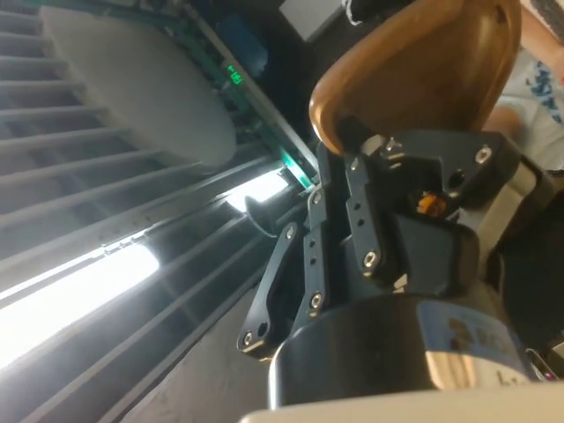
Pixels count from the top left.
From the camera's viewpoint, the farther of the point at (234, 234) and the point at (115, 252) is the point at (234, 234).
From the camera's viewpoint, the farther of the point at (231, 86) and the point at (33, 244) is the point at (231, 86).
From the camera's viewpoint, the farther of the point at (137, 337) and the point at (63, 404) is the point at (137, 337).
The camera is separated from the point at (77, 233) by 7.4 feet.
